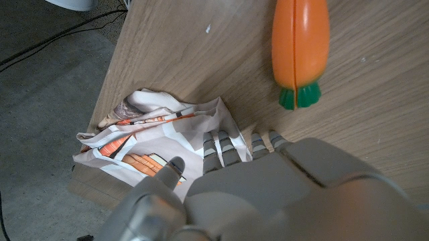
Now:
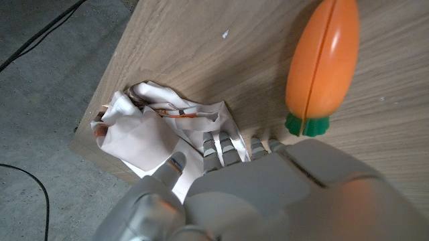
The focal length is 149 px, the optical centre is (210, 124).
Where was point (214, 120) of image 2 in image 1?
[212, 115]
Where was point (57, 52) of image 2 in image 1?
[53, 97]
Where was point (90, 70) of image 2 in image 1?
[86, 109]
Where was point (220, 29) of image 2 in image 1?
[202, 25]
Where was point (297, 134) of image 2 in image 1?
[293, 108]
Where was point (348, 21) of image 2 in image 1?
out of view
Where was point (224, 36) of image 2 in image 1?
[207, 31]
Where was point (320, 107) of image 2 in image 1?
[306, 70]
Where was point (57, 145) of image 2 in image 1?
[55, 189]
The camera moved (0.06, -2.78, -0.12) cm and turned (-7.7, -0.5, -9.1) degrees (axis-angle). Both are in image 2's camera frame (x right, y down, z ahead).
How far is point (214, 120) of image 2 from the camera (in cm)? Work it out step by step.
Match in image 1: (212, 115)
Lens distortion: small
Without the rotation = (212, 115) rotated by (7.7, 0.5, 9.1) degrees = (216, 95)
Parallax in y = 95 - 120 = -25 px
Pixels from centre = 95 - 124 = -29 px
Depth = (focal length · move down - pixels from centre · move ahead) / parallax = (149 · (-2.78) - (-29) · (-0.12)) / (-25) = (-414.22 - 3.48) / (-25) = -417.7 / (-25) = 16.7 cm
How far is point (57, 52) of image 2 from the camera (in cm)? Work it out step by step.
Match in image 1: (53, 97)
Lens distortion: small, but non-square pixels can throw off triangulation
Depth ≈ 74.6 cm
